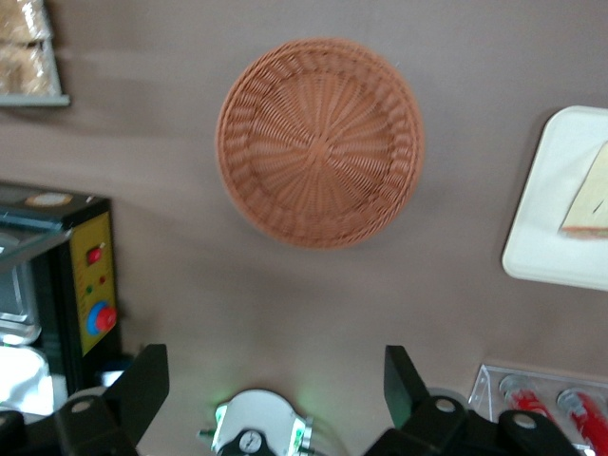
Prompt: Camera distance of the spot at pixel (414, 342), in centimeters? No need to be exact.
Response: 67 centimetres

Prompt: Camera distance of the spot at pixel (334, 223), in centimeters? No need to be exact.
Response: 58 centimetres

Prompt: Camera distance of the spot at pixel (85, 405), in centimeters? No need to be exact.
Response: 10 centimetres

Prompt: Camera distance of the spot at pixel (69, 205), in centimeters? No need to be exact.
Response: 57 centimetres

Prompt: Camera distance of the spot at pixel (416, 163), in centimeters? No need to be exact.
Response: 50 centimetres

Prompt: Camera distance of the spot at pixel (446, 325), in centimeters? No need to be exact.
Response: 65 centimetres

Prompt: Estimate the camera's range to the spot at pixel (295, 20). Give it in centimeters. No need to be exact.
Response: 51 centimetres

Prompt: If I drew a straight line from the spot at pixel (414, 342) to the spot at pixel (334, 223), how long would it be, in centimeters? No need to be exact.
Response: 28 centimetres

